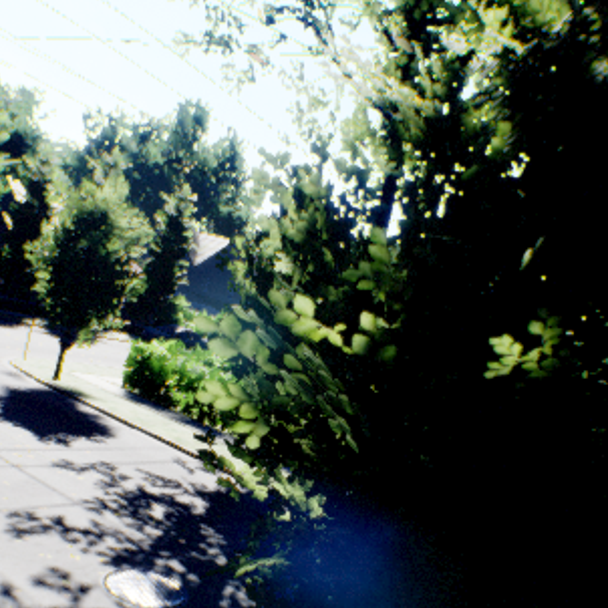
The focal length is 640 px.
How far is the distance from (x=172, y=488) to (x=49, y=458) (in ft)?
8.33

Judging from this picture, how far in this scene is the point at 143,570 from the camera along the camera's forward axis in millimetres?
8566

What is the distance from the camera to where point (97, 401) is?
1882 centimetres

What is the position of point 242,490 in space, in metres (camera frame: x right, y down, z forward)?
(-1.43, 4.35, 14.33)

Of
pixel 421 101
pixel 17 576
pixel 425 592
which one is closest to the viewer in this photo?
pixel 425 592

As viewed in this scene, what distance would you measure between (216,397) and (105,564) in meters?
7.06

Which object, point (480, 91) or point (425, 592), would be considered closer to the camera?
point (425, 592)

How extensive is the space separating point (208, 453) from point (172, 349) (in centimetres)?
1998

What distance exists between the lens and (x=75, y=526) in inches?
371

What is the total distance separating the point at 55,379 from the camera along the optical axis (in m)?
20.1

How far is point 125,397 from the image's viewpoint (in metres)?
20.8

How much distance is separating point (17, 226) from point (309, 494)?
38064mm

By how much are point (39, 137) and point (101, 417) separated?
28377 mm

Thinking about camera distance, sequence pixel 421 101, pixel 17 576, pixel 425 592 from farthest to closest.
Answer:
pixel 17 576 → pixel 421 101 → pixel 425 592

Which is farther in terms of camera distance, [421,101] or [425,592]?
[421,101]

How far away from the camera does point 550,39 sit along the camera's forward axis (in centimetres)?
292

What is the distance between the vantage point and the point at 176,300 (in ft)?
157

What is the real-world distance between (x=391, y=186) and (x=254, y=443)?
63.5 feet

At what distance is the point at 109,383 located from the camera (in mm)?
22522

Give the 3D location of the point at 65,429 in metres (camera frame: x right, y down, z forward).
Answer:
(-5.75, 3.07, 14.97)

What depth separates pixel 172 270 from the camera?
46.8m

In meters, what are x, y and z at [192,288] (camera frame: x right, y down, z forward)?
(-13.25, -1.17, 77.12)
